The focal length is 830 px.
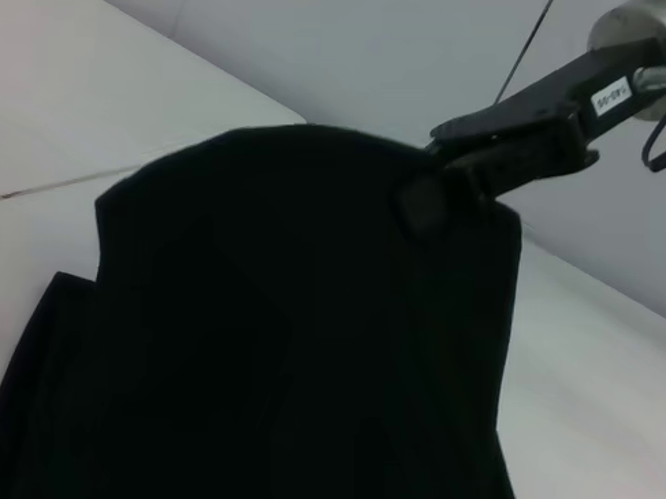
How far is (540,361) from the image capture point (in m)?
0.610

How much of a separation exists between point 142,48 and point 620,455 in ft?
1.954

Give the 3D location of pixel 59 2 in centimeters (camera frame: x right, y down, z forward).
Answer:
(-29.1, -26.4, 87.4)

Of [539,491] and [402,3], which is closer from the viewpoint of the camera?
[539,491]

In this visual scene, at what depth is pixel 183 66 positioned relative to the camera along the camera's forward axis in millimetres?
861

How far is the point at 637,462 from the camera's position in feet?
1.772

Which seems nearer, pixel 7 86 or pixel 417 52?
pixel 7 86

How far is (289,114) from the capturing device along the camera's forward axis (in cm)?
87.0

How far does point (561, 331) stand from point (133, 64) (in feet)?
1.515

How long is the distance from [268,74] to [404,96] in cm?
15.6

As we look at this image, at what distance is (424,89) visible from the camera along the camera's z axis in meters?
0.852

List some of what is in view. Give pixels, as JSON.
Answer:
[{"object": "black shirt", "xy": [268, 372]}]

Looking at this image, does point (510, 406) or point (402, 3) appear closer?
point (510, 406)

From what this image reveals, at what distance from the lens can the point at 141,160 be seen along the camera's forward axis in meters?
0.615

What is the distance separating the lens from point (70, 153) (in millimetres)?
574

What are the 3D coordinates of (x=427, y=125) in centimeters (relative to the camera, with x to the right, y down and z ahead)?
(9.6, -12.8, 86.0)

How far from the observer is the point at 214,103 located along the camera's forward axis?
0.801m

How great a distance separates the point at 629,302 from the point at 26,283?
0.580 m
